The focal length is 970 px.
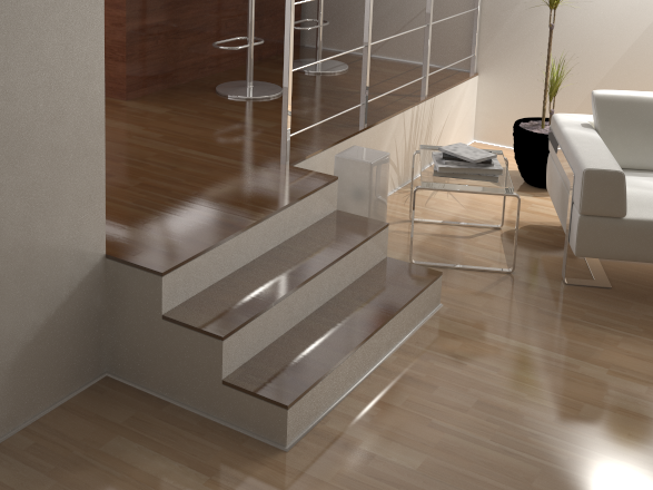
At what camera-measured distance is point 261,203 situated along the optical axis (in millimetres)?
3910

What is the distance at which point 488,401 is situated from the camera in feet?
11.7

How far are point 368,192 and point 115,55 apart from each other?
5.63 feet

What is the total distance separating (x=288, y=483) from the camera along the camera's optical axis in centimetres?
308

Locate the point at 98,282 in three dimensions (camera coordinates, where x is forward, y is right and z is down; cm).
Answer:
(339, -78, 13)

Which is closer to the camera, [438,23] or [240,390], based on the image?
[240,390]

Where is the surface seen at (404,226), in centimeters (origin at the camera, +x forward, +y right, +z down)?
(498, 39, -10)

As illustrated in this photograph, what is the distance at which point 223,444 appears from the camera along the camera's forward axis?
323 cm

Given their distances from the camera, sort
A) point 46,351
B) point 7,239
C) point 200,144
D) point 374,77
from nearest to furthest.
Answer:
point 7,239
point 46,351
point 200,144
point 374,77

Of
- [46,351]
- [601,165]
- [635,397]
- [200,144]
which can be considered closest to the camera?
[46,351]

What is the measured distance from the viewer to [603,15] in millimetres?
5714

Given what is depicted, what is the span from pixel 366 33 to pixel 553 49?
64.4 inches

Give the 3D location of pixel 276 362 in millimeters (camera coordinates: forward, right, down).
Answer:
(3408, -172, 383)

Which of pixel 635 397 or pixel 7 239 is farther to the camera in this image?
pixel 635 397

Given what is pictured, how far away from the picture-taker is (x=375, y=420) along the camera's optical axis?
342cm

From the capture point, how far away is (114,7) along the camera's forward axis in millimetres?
5059

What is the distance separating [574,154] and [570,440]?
1401 millimetres

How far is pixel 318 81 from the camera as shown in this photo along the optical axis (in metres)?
5.82

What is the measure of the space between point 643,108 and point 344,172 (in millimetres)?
1452

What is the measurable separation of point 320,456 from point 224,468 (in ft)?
1.00

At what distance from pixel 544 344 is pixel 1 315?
2.05 metres

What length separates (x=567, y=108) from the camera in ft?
19.7

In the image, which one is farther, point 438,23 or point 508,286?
point 438,23
